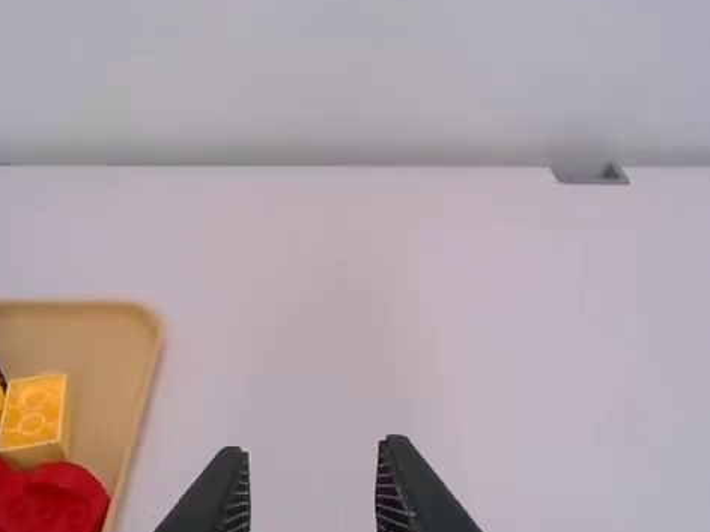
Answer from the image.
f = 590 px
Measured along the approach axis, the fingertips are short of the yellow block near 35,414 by 17.5 cm.
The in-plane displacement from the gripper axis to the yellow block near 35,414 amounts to 14.9 cm left and 14.0 cm down.
